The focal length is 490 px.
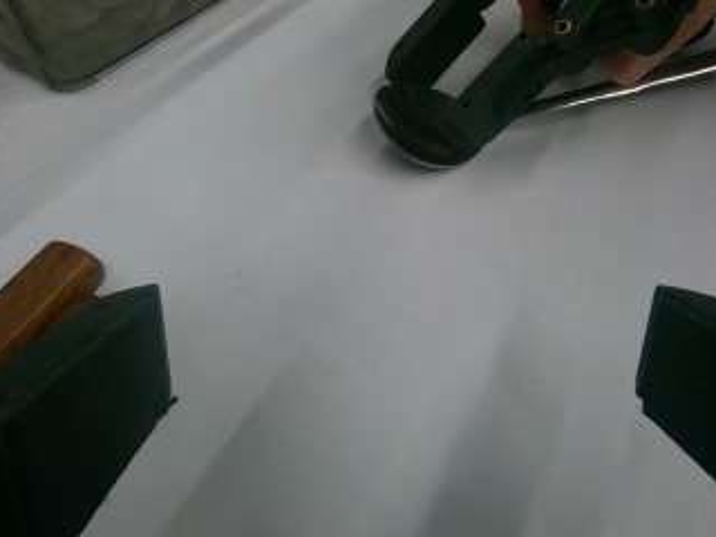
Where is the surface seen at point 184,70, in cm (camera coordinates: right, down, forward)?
(-7.2, -8.2, 20.0)

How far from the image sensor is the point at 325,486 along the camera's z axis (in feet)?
0.372

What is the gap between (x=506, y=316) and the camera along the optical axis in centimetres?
14.6

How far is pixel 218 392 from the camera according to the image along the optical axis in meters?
0.124

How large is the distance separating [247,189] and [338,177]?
0.106 feet

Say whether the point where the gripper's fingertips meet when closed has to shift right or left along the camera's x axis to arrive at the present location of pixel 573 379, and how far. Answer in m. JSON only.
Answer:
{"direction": "right", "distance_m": 0.051}

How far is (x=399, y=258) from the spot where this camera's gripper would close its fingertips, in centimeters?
4.2

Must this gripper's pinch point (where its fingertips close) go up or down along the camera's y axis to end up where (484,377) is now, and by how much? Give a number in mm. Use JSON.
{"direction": "down", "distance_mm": 22}

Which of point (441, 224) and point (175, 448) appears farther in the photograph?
point (441, 224)

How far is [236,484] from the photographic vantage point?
112mm

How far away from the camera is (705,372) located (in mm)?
68

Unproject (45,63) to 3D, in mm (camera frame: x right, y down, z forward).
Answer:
(-112, -74, 174)

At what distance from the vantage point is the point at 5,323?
0.117m

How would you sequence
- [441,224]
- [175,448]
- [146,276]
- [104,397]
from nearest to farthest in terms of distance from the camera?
[104,397], [175,448], [146,276], [441,224]

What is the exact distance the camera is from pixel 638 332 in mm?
148

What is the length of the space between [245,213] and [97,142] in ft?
0.205

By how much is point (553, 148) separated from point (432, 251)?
0.257 ft

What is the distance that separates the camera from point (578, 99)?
0.198 metres

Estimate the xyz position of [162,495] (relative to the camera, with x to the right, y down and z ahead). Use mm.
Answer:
(-44, 51, 109)

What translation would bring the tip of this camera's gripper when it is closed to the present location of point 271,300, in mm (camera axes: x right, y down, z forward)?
(-35, 2, 28)

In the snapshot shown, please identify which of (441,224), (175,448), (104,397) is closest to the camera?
(104,397)

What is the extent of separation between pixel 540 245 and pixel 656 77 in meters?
0.116

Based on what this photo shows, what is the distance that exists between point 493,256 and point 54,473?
13.2cm

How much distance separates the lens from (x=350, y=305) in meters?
0.143

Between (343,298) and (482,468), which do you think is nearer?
(482,468)

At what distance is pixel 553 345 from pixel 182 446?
0.104 metres

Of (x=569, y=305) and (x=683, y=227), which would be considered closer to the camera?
(x=569, y=305)
